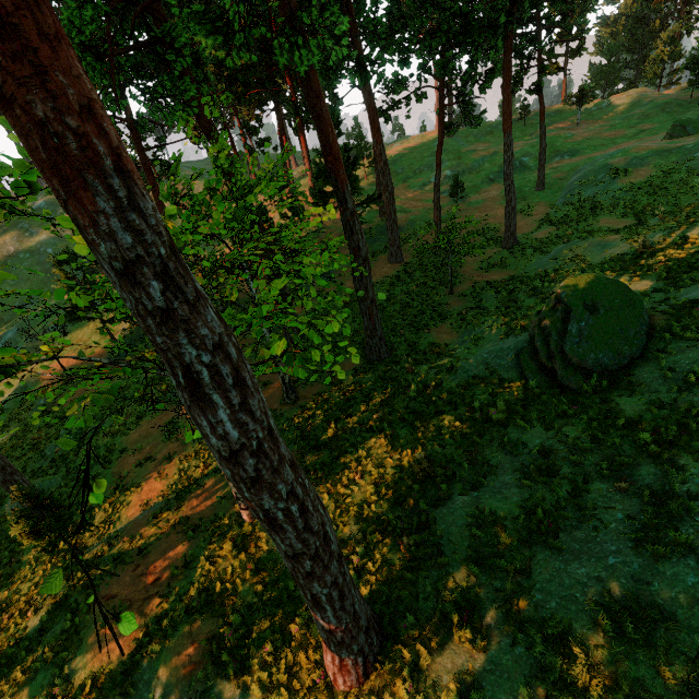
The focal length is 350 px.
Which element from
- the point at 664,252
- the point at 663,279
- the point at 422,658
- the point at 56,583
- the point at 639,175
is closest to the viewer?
the point at 56,583

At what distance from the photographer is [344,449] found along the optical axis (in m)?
12.8

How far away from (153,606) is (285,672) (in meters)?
5.01

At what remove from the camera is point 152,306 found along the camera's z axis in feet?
10.5

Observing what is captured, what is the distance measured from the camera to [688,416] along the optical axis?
7684 millimetres

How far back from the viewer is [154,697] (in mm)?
8117

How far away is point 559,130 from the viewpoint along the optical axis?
1877 inches

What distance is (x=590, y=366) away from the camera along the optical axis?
33.3 feet

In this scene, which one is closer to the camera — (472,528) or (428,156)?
(472,528)

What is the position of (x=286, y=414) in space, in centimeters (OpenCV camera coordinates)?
(-303, 313, 1686)

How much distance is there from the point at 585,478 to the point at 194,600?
10.4m

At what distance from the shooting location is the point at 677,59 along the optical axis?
5419 centimetres

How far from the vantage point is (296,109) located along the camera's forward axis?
105ft

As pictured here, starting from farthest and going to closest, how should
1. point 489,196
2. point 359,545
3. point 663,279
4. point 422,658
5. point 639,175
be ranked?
point 489,196
point 639,175
point 663,279
point 359,545
point 422,658

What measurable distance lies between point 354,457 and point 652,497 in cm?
784

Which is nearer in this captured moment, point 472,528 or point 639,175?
point 472,528

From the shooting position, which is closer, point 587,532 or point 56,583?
point 56,583

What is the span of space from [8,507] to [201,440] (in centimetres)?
1218

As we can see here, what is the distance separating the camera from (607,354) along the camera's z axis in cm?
995

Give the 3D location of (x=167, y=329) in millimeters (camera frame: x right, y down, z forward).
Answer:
(-1722, -191, 3309)

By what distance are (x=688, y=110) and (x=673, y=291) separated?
44289mm

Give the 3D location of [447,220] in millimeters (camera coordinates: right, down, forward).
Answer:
(10008, -13250, 35781)

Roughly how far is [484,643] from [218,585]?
7176 mm
